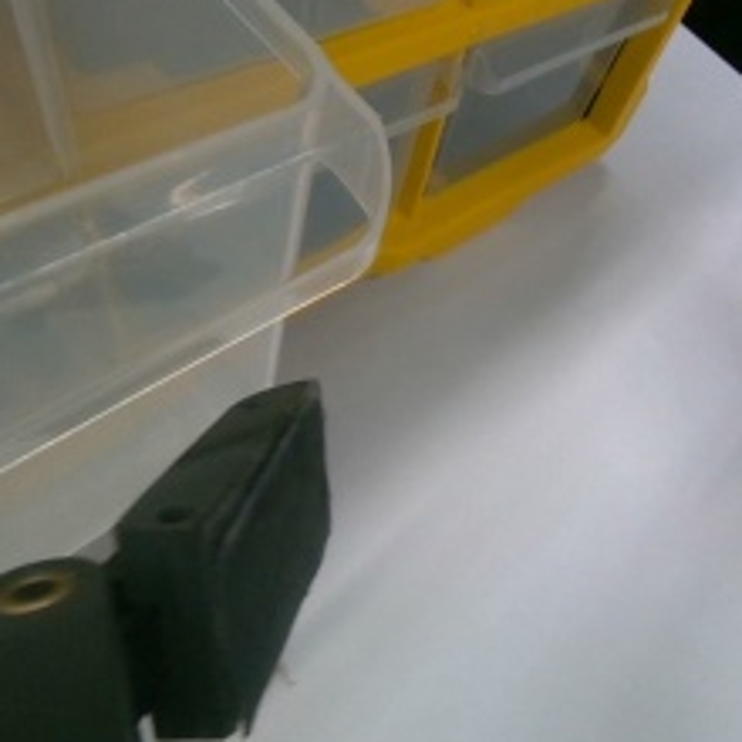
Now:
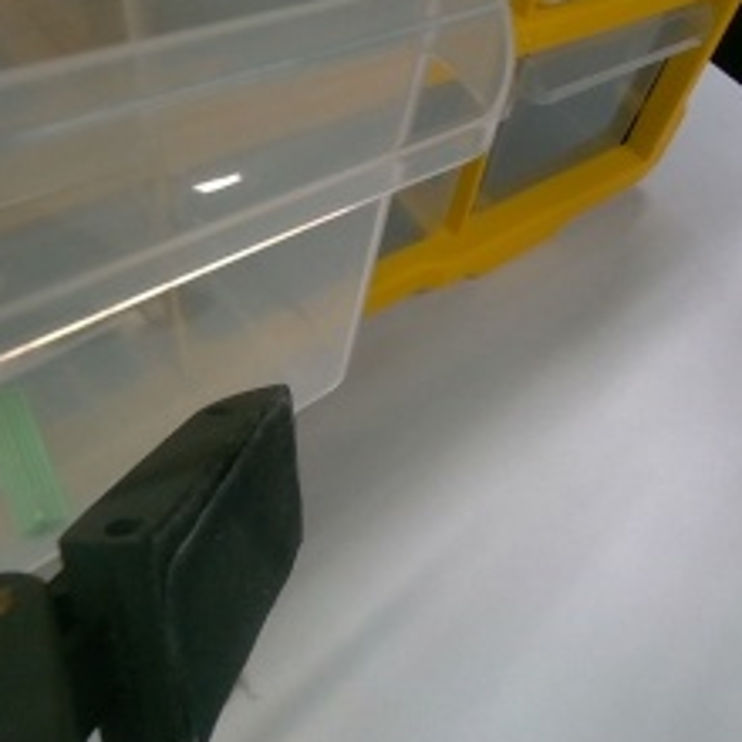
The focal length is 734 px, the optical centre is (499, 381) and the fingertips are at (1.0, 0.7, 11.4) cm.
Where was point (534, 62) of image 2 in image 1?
[483, 51]
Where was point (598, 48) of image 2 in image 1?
[553, 32]
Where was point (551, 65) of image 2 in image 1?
[501, 53]
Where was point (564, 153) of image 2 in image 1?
[524, 128]
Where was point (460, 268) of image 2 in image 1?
[414, 252]
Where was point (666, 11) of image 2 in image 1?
out of view
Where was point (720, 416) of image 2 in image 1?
[674, 399]
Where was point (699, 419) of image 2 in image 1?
[654, 403]
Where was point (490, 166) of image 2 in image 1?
[444, 145]
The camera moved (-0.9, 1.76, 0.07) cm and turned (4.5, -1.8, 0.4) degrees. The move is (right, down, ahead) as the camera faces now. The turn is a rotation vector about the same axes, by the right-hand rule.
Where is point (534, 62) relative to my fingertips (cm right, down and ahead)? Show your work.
In image 1: (483, 51)
Lens distortion: small
Corrected for the turn = (483, 51) rotated by (-4.5, 1.8, -0.4) degrees = (504, 118)
Disparity in y = 118 - 62 = 56 px
Pixels from centre = 118 - 381 = -263 px
Depth = (focal length * move down - pixels from centre * move ahead) / disparity = (734 * 1.76 - (-263) * 0.07) / 56 = (1291.84 - (-18.41)) / 56 = 1310.25 / 56 = 23.4 cm
Right of the camera = (x - centre x) * depth / focal length = (534 - 499) * 23.4 / 734 = 1.1 cm
Down from the camera = (y - centre y) * depth / focal length = (62 - 381) * 23.4 / 734 = -10.2 cm
Offset = (right, down, depth) - fingertips = (1.1, -10.2, 23.4) - (1.0, 0.7, 11.4) = (0.1, -10.9, 12.0) cm
Between the fingers? no
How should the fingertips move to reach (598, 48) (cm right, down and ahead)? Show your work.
In image 1: (553, 32)
Lens distortion: small
Corrected for the turn = (553, 32) rotated by (-4.5, 1.8, -0.4) degrees = (572, 99)
Disparity in y = 99 - 48 = 51 px
Pixels from centre = 99 - 381 = -282 px
Depth = (focal length * move down - pixels from centre * move ahead) / disparity = (734 * 1.76 - (-282) * 0.07) / 51 = (1291.84 - (-19.74)) / 51 = 1311.58 / 51 = 25.7 cm
Right of the camera = (x - centre x) * depth / focal length = (598 - 499) * 25.7 / 734 = 3.5 cm
Down from the camera = (y - centre y) * depth / focal length = (48 - 381) * 25.7 / 734 = -11.7 cm
Offset = (right, down, depth) - fingertips = (3.5, -11.7, 25.7) - (1.0, 0.7, 11.4) = (2.5, -12.4, 14.3) cm
Between the fingers? no
